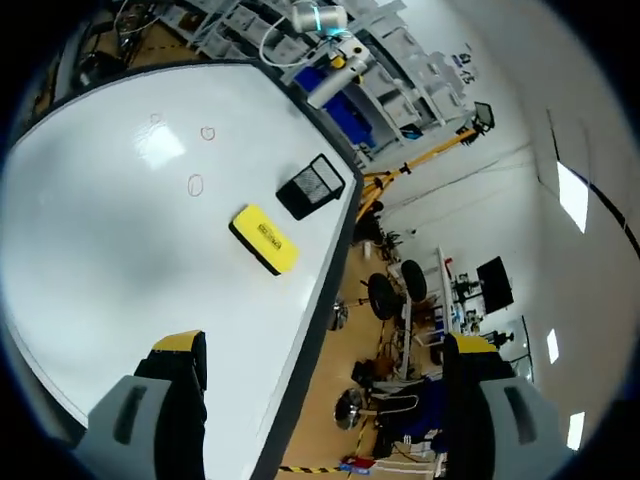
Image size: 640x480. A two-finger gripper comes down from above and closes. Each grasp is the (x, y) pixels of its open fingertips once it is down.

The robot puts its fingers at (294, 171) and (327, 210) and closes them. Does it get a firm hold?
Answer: Yes

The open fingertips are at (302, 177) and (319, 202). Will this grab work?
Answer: No

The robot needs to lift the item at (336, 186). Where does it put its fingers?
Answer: [[298, 168], [331, 203]]

